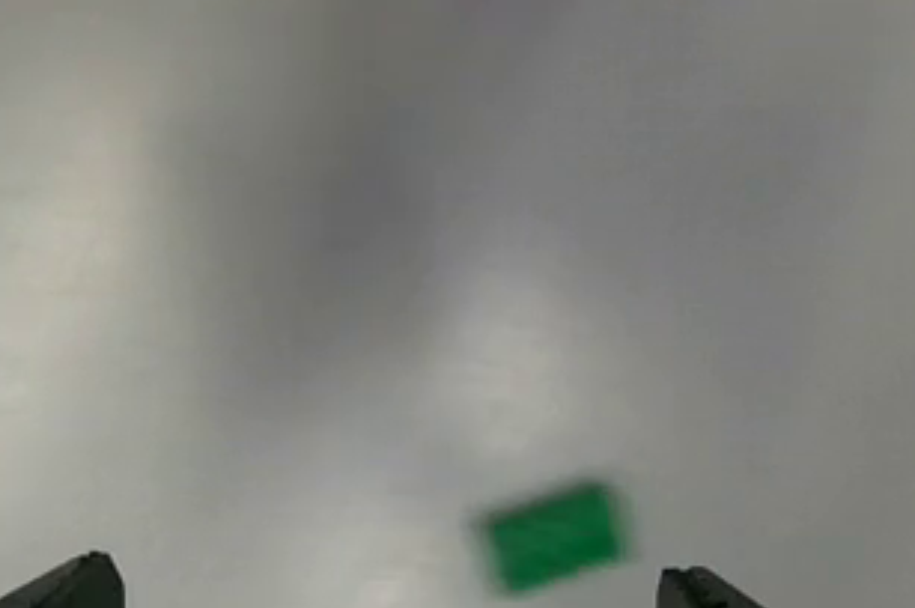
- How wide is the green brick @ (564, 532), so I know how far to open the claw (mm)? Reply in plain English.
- The true width of the green brick @ (564, 532) is 20 millimeters.
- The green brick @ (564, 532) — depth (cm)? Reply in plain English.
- The green brick @ (564, 532) lies at roughly 26.9 centimeters from the camera.
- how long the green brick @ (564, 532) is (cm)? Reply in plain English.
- Lengthwise, the green brick @ (564, 532) comes in at around 3.2 centimeters.
